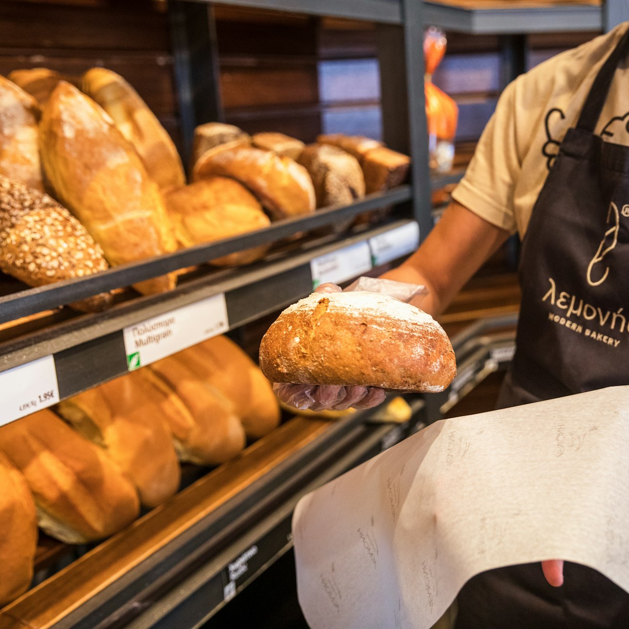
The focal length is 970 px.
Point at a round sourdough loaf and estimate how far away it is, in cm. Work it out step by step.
Location: (358, 343)
Endpoints: (264, 337), (453, 351)
Size in pixels = sqrt((453 - 264)^2 + (351 - 337)^2) = 190 px
Real size ≈ 19.1 cm
Distance from the camera = focal length * real size / size in pixels = 970 * 19.1 / 190 = 97.5 cm
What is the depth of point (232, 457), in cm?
153.8
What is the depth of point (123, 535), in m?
1.31
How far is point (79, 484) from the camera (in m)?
1.26
